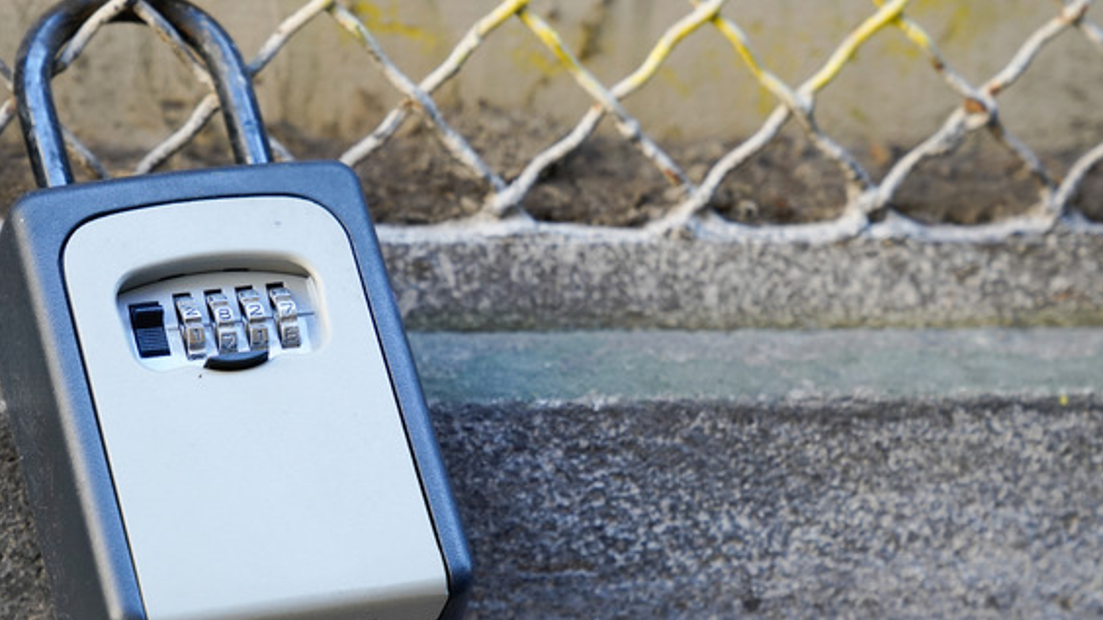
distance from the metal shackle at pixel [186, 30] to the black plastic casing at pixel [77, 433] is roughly 13.2 centimeters
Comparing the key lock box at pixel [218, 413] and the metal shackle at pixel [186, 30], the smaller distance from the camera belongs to the key lock box.
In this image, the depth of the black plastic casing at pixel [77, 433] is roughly 46.4 centimeters.
